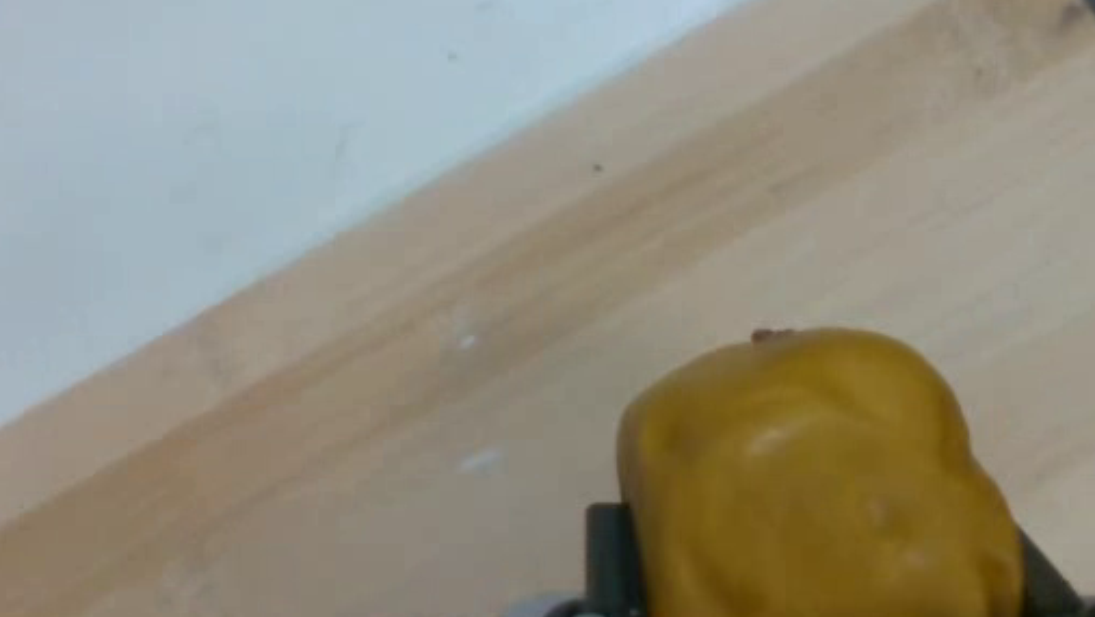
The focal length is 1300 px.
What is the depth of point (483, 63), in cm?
30.1
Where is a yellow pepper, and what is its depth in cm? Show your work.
Position in the image: (829, 542)
Endpoints: (644, 564), (1018, 544)
Apparent size = sqrt((1018 - 644)^2 + (564 - 544)^2) = 375 px
Actual size ≈ 4.4 cm
Distance = focal length * actual size / apparent size = 1300 * 4.4 / 375 = 15.3 cm
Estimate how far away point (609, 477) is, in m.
0.273
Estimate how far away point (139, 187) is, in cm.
30.5
